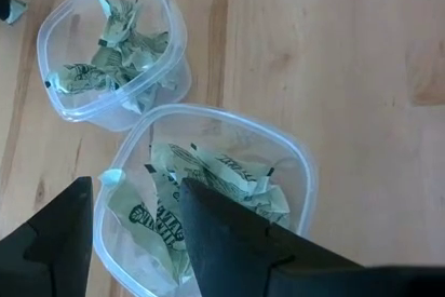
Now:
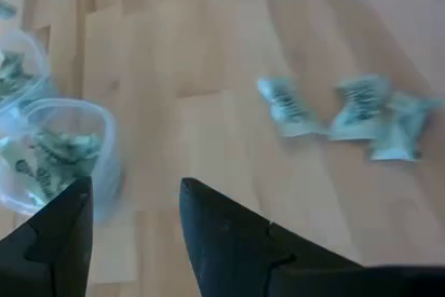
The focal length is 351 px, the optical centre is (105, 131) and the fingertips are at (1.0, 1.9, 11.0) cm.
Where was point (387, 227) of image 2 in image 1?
out of view
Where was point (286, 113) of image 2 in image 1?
out of view
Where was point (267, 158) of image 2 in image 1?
out of view
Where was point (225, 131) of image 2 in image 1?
out of view
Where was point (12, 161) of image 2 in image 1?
[125, 212]
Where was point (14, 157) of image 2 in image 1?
[128, 203]
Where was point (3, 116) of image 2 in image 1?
[109, 109]
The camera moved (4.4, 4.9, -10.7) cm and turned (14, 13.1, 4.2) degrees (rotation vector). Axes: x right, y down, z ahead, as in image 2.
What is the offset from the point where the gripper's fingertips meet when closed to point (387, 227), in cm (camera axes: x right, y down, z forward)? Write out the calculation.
In image 1: out of view, so can't triangulate
Depth by eye ≈ 20.2 cm
Right of the camera ≈ 16.4 cm
Down from the camera ≈ 5.6 cm
Offset = (right, down, depth) − fingertips = (16.4, 5.6, 20.2) − (1.0, 1.9, 11.0) = (15.4, 3.7, 9.2) cm
Would the fingertips close on that exact spot? no
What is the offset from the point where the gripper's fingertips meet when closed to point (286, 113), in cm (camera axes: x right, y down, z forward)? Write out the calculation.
In image 1: out of view, so can't triangulate
Depth by eye ≈ 24.8 cm
Right of the camera = (x − centre x) × depth ÷ focal length = (286 − 105) × 24.8 ÷ 351 = 12.8 cm
Down from the camera = (y − centre y) × depth ÷ focal length = (113 − 131) × 24.8 ÷ 351 = -1.3 cm
Offset = (right, down, depth) − fingertips = (12.8, -1.3, 24.8) − (1.0, 1.9, 11.0) = (11.8, -3.2, 13.8) cm
Would the fingertips close on that exact spot? no
